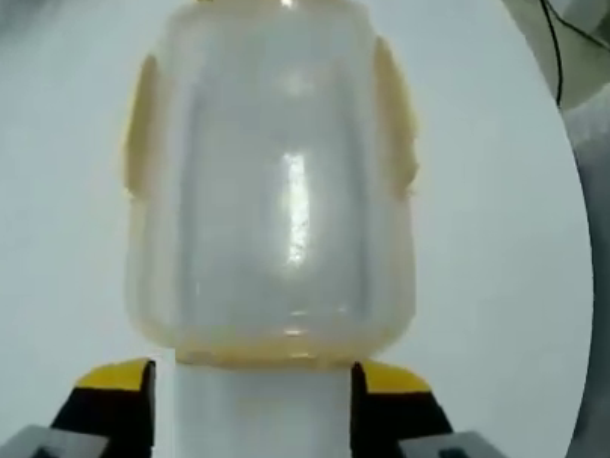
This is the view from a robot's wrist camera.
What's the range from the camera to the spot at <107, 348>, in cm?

I'd estimate 16.6cm.

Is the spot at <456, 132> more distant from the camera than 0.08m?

Yes.

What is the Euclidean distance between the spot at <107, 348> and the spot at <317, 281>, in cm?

14.1cm

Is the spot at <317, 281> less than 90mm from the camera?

No.

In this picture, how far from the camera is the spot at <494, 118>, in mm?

205mm or so.

